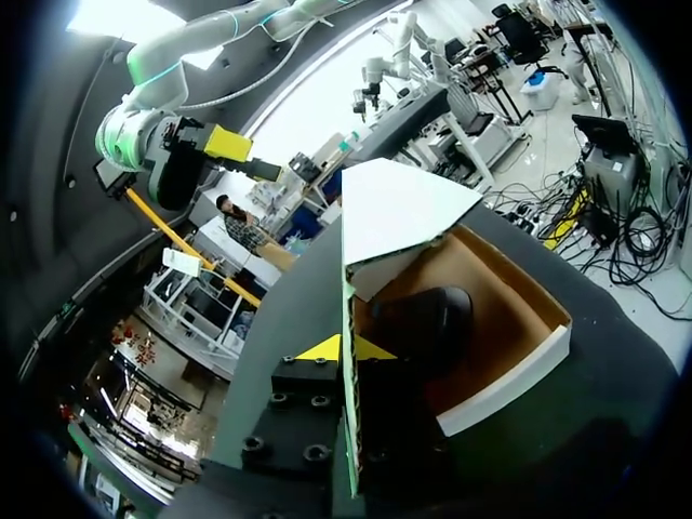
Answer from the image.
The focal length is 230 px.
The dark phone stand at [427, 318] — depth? 16.4 centimetres
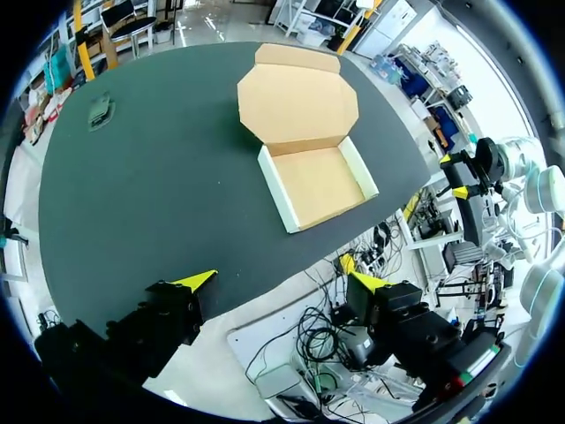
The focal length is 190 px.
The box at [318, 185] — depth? 33.7 centimetres
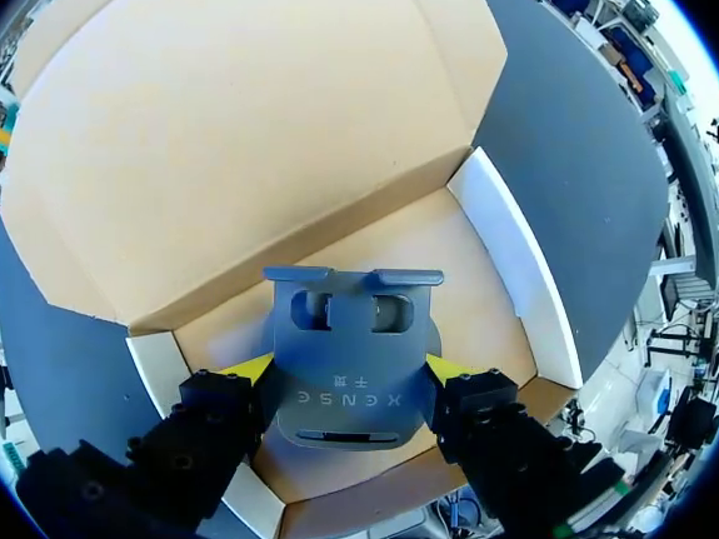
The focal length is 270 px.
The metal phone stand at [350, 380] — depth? 8.7 centimetres
